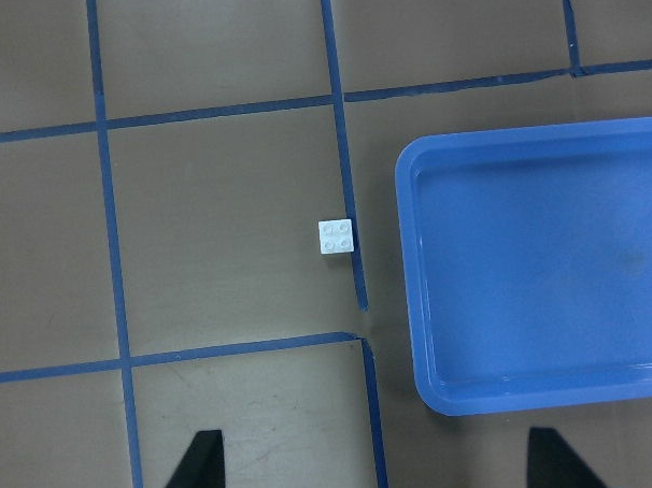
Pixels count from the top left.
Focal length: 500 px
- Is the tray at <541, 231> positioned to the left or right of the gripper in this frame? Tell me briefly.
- Right, judging by the image.
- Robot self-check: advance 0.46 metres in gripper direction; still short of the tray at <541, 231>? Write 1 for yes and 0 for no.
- 0
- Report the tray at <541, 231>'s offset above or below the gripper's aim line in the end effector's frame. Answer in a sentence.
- Move 0.045 metres up.
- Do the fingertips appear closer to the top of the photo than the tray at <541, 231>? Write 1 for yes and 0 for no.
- 0.
